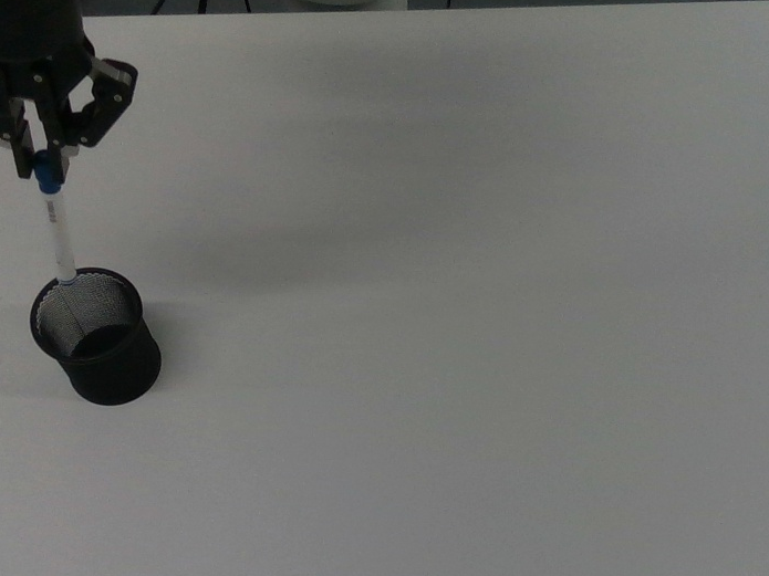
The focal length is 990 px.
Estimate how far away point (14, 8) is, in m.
0.523
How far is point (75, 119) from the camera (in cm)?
63.9
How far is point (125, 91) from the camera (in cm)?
60.5
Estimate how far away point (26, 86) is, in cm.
60.2
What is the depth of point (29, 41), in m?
0.544
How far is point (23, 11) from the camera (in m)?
0.527
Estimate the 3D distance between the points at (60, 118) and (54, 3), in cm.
9.8
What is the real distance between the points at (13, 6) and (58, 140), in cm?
12.8
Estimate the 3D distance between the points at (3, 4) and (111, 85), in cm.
9.5
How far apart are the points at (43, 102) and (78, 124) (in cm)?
3.4
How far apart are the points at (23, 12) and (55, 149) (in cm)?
13.3
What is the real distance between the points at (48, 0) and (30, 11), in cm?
1.1
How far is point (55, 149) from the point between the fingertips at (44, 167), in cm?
3.7
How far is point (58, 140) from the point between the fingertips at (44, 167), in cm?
4.8
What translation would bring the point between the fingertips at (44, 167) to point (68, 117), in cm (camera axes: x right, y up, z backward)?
3.0, 2.4, 3.9
